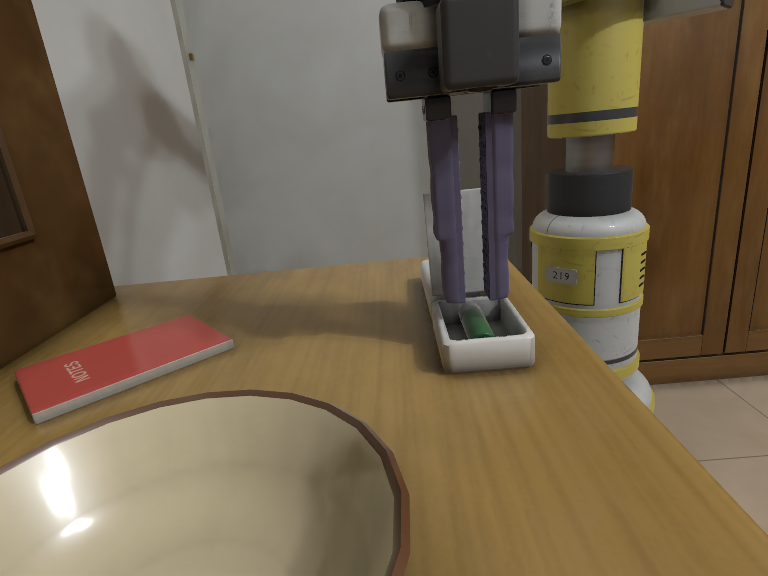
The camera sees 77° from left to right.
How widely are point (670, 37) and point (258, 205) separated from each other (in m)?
1.339

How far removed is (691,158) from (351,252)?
1.120m

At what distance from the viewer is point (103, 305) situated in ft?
1.412

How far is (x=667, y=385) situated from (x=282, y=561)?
56.19 inches

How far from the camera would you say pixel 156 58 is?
69.7 centimetres

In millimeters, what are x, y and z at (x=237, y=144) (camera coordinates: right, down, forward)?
(-524, -513, 1713)

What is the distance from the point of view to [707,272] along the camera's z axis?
3.980 ft

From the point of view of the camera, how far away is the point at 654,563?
0.138m

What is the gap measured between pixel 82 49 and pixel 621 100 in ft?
2.056

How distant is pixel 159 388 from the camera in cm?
26.9

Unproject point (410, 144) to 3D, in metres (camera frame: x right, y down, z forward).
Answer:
(0.095, -0.513, 1.712)

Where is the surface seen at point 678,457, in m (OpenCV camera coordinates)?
(0.109, 0.063, 0.178)

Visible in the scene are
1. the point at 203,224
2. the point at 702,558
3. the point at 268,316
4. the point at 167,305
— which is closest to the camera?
the point at 702,558

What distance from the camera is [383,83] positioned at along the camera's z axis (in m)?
1.649

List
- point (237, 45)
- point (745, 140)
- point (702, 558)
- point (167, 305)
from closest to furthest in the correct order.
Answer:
point (702, 558) < point (167, 305) < point (745, 140) < point (237, 45)

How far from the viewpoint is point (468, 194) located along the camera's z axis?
300 mm

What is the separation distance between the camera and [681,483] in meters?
0.166

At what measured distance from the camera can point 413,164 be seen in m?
1.734

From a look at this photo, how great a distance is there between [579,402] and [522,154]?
1.540 meters

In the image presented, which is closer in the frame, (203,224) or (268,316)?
(268,316)

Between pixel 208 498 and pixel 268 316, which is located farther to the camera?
pixel 268 316

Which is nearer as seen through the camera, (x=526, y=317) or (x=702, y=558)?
(x=702, y=558)

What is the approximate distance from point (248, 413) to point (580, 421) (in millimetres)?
137
